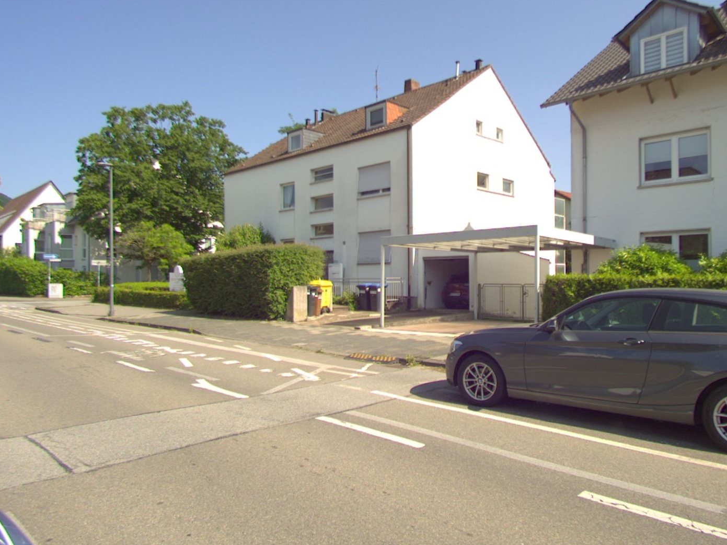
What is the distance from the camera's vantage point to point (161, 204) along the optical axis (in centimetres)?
4158

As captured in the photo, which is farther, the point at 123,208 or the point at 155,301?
the point at 123,208

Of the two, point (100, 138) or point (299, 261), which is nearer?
point (299, 261)

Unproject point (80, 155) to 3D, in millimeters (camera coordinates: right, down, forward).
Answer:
(-21635, -8758, 42200)

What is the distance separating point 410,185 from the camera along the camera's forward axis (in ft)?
70.5

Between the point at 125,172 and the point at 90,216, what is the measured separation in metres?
4.21

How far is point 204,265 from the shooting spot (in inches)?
799

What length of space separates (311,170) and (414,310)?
11.6 meters

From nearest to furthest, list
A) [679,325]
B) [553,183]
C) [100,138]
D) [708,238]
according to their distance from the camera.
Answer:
[679,325] → [708,238] → [553,183] → [100,138]

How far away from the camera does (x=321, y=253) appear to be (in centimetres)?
1970

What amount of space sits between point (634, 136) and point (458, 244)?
24.2ft

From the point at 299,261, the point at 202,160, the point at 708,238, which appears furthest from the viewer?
the point at 202,160

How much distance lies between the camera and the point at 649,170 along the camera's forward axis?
1473 centimetres

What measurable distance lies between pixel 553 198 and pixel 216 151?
87.3 ft

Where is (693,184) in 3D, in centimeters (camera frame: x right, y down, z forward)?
(918, -237, 1374)

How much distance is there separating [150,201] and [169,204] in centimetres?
140

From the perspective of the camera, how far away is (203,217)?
47.3 metres

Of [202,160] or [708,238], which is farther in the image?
[202,160]

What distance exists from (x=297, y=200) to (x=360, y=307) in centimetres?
1010

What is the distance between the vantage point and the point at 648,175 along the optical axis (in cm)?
1457

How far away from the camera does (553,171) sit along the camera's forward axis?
99.7 feet

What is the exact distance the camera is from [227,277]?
19307 millimetres

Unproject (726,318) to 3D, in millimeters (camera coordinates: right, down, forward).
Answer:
(3223, 401, 4370)
